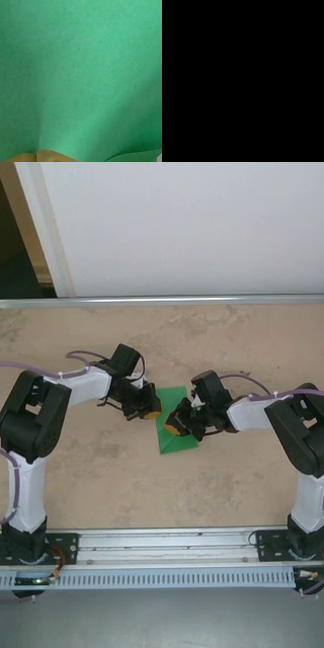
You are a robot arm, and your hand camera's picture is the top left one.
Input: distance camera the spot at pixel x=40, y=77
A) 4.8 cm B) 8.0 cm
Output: B
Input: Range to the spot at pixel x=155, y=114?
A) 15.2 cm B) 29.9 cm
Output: A
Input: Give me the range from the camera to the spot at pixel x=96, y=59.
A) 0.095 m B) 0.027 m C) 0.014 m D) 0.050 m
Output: A
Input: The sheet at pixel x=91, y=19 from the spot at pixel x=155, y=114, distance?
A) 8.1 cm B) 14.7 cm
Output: A
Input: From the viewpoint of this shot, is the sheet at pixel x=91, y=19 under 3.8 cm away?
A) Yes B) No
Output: B
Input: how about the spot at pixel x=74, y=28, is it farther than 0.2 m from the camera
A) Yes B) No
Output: B
